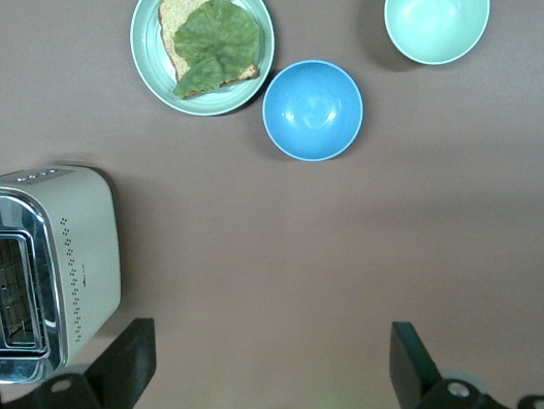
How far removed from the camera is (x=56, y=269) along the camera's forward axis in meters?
0.487

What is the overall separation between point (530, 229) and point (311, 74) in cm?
41.8

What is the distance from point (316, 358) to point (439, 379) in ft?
1.998

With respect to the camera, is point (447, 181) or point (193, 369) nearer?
point (447, 181)

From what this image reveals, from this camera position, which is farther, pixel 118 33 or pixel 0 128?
pixel 0 128

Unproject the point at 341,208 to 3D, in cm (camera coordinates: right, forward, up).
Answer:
(10.8, 61.8, -0.5)

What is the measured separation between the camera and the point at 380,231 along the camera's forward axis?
2.038 ft

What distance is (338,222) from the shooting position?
623mm

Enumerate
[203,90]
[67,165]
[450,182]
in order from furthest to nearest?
[67,165] > [450,182] > [203,90]

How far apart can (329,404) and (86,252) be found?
0.477 m

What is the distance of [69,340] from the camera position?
520mm

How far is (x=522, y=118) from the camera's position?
0.563 metres

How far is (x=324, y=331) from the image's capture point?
67.0 centimetres

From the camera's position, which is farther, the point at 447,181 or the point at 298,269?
the point at 298,269

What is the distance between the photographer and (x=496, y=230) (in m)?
0.606

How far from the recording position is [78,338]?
54.0 centimetres

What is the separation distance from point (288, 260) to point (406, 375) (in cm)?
52.0

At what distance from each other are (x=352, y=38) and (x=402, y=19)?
72 mm

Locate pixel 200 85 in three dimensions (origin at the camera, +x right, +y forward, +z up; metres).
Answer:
(-0.097, 0.551, 0.164)

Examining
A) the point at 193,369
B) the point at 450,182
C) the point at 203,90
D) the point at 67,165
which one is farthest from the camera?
the point at 193,369

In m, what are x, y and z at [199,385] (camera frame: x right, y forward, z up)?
(-0.125, 0.714, -0.316)

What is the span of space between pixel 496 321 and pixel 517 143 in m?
0.296

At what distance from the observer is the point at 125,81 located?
595mm
